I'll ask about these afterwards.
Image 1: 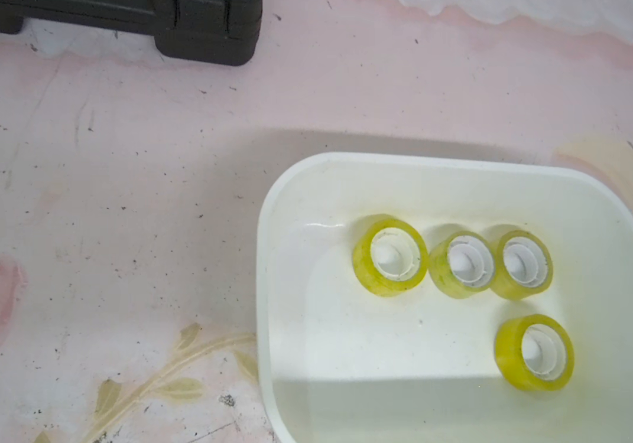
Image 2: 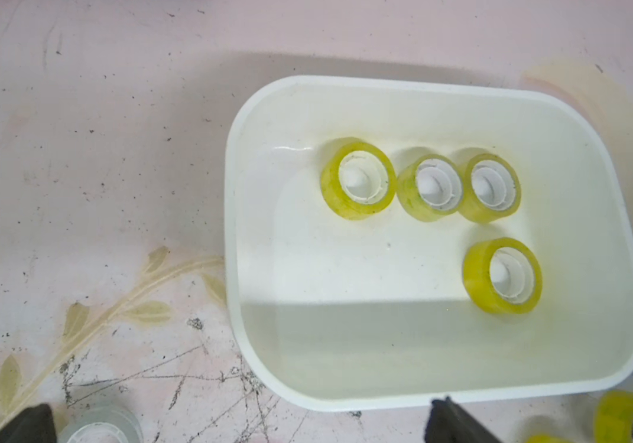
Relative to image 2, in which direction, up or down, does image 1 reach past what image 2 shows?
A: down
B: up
B
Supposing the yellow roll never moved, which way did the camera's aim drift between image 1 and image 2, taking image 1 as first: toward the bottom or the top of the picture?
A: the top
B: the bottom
B
